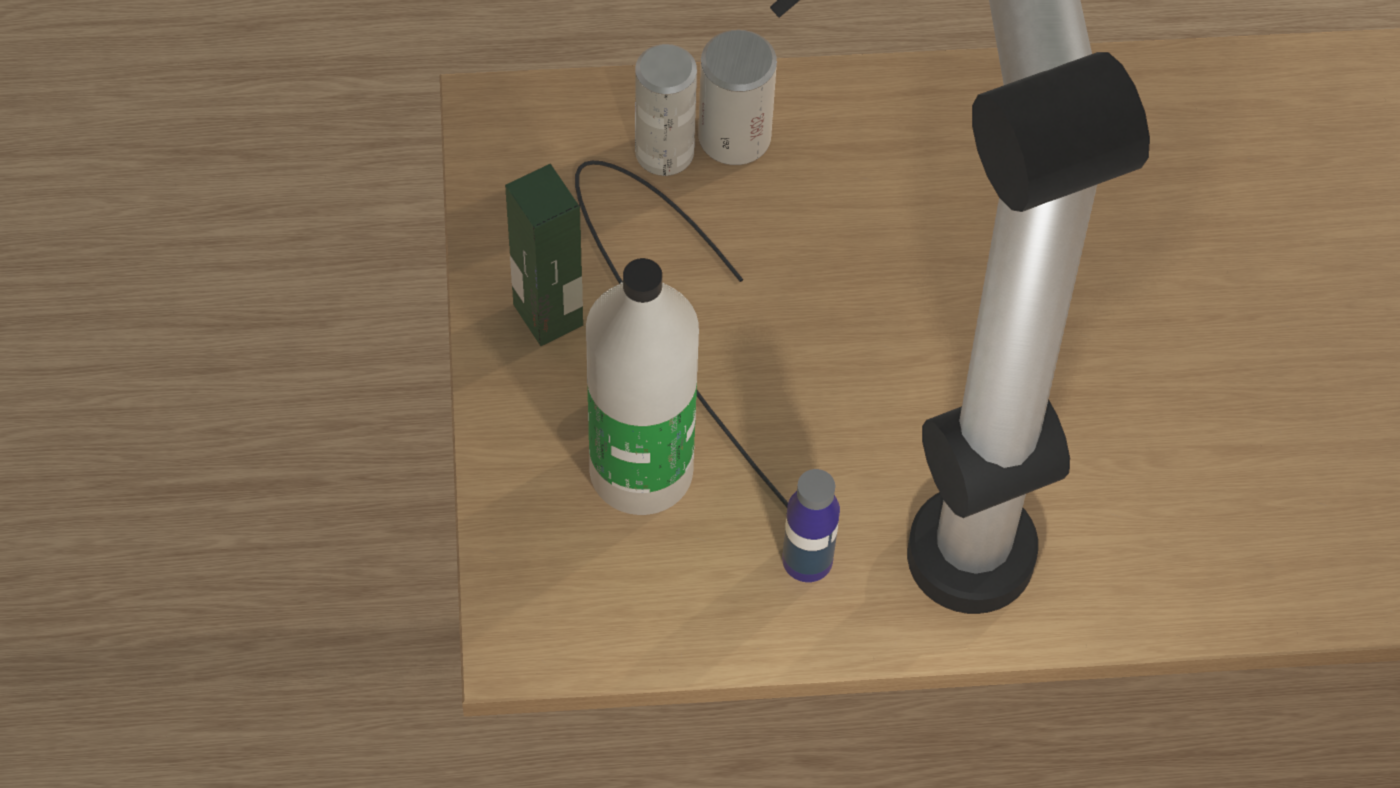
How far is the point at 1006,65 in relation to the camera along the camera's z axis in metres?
1.925

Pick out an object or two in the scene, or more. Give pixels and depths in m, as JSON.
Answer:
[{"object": "bottle", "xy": [641, 391], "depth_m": 2.243}]

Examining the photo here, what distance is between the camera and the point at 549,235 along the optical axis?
2.361 metres

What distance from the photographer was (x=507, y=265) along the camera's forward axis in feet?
8.349

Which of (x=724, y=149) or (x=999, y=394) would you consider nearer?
(x=999, y=394)

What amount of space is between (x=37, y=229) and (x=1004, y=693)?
47.44 inches

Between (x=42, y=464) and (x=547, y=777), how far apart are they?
2.162 ft

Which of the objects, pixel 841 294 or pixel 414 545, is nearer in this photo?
pixel 841 294

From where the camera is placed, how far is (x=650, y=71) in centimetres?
248.7

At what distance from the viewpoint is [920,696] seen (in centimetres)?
300.6

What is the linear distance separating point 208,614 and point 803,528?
943 mm

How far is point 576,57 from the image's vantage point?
11.153 feet

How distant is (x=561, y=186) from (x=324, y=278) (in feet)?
3.071

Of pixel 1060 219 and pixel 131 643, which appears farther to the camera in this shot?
pixel 131 643

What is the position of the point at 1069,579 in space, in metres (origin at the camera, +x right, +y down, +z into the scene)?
(0.308, 0.154, 2.405)

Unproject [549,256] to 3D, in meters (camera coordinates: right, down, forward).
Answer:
(-0.124, -0.114, 2.388)

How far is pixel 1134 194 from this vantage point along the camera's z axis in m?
2.596

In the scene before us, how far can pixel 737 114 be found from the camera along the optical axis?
8.295ft
